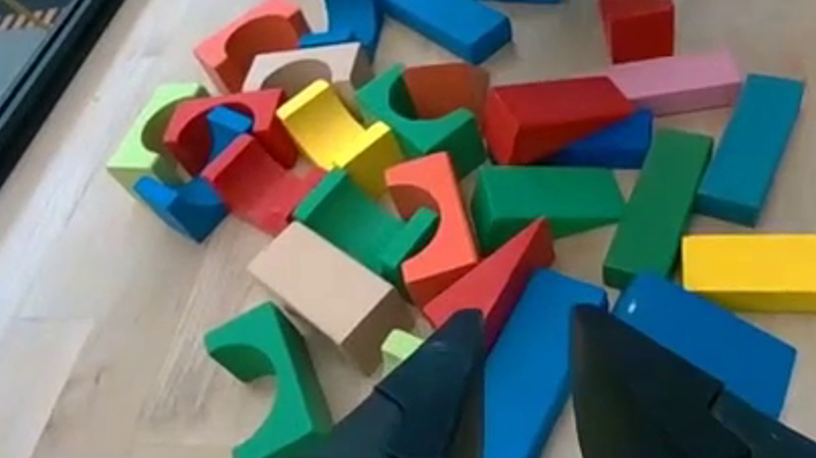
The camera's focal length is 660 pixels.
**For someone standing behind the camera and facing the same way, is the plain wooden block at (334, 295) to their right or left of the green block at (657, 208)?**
left

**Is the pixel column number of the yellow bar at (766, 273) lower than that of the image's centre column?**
no

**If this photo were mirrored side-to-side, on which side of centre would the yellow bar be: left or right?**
left

